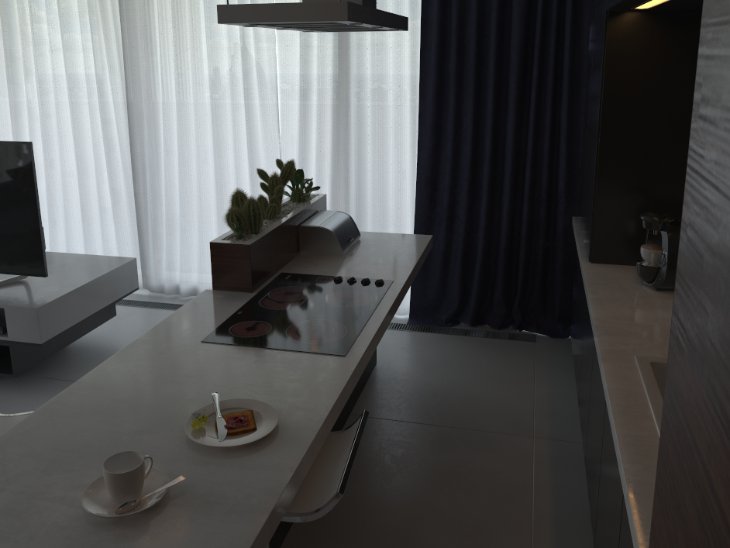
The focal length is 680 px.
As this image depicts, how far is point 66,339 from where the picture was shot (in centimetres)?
388

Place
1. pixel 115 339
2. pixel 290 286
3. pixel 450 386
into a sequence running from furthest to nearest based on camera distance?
pixel 115 339 > pixel 450 386 > pixel 290 286

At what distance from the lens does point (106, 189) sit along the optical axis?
193 inches

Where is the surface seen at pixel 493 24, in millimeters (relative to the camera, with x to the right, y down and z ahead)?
(732, -1421, 3798)

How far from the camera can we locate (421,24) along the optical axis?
12.8ft

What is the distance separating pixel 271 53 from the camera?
424 centimetres

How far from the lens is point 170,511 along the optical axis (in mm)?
1499

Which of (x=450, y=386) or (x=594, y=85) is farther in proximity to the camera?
(x=450, y=386)

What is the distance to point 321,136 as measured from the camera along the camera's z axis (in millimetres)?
4333

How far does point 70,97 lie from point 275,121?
151cm

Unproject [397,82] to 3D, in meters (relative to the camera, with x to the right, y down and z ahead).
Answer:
(0.20, -1.17, 4.10)

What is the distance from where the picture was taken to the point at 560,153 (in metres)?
3.97

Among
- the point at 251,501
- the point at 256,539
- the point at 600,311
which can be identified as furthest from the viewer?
the point at 600,311

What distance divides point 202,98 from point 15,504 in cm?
340

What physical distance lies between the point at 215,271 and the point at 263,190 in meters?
0.53

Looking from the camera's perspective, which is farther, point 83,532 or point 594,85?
point 594,85

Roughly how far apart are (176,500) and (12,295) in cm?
248

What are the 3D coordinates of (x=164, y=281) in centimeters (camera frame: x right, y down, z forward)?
(-144, 5, 496)

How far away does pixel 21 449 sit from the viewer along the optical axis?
1.72m

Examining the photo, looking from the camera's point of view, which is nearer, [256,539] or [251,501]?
[256,539]

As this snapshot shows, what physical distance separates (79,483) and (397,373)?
2.36 meters

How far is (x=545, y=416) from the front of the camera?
3.35m

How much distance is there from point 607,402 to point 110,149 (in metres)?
3.91
